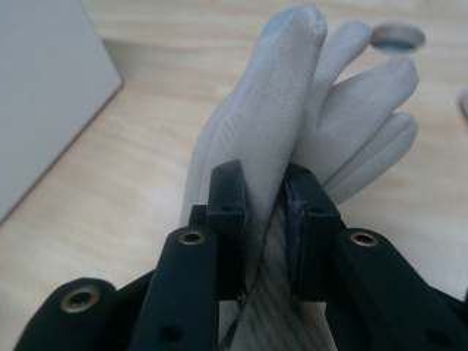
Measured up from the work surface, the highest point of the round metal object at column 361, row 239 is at 0.105 metres.
